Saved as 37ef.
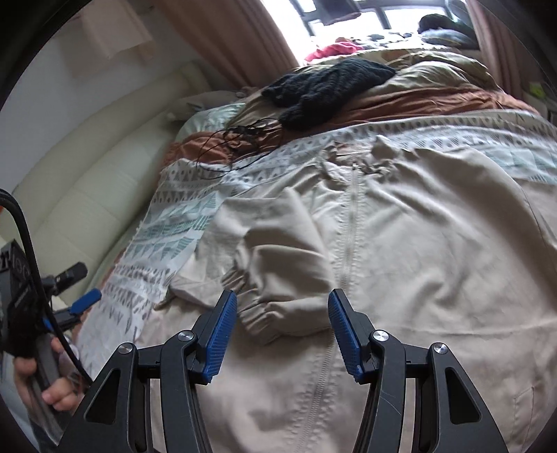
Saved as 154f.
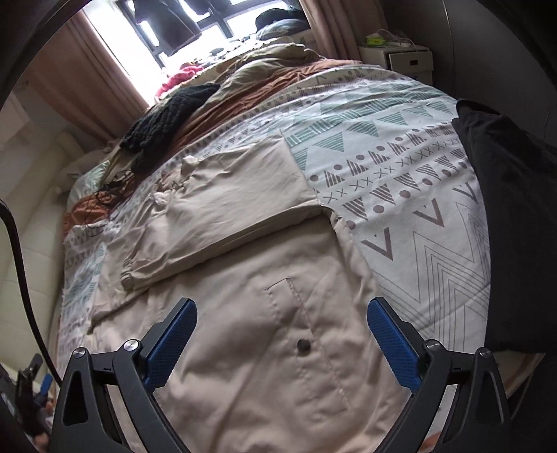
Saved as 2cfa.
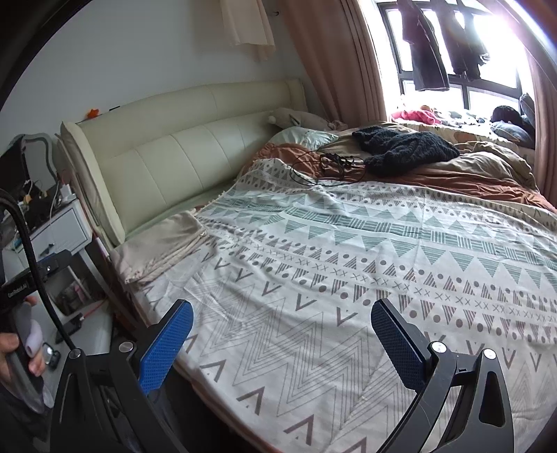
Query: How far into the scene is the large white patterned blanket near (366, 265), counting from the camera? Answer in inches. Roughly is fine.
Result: 17 inches
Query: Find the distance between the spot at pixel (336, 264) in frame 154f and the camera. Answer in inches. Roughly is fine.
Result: 9 inches
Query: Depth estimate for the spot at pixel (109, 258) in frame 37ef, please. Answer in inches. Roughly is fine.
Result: 29 inches
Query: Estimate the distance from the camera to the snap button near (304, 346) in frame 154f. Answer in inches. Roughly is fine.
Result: 8 inches
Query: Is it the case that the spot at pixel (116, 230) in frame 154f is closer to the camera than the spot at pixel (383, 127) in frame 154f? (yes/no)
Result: No
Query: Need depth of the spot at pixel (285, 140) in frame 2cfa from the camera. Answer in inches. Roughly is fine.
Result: 46 inches
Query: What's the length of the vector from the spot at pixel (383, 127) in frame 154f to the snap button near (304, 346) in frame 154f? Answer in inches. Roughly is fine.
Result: 16 inches
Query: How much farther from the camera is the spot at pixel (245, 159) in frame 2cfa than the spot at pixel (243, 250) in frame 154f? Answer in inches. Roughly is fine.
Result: 36 inches
